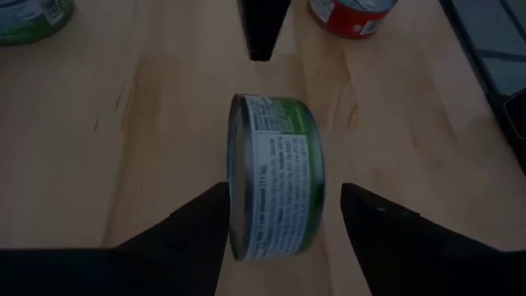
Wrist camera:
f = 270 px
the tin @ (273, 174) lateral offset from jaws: left 0.7 cm
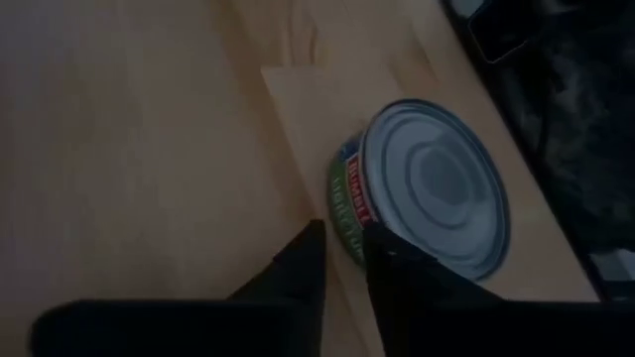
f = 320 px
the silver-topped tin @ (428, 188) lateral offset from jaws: right 3.6 cm
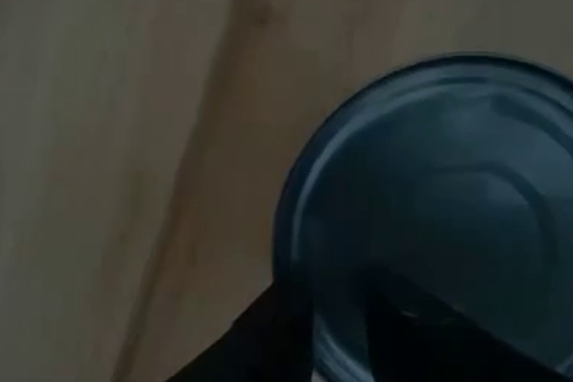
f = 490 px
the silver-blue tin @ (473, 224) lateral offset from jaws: right 2.7 cm
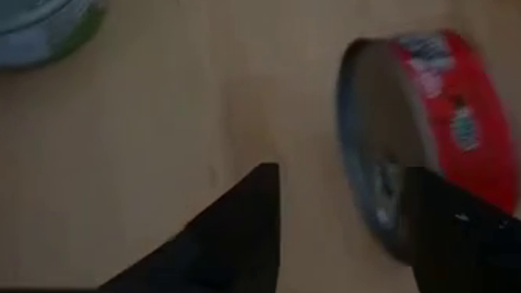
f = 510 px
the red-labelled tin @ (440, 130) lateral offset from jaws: right 3.1 cm
